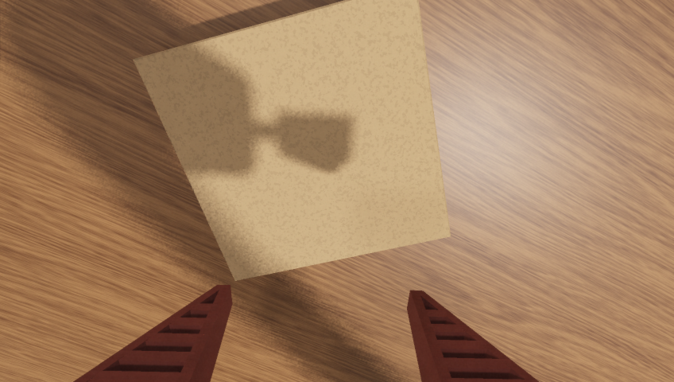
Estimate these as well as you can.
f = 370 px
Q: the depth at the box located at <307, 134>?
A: Roughly 196 mm from the viewpoint.
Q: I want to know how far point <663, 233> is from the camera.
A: 247 mm, roughly.
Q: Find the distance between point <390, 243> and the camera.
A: It's roughly 226 mm from the lens.
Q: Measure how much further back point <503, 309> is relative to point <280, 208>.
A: 60 mm.
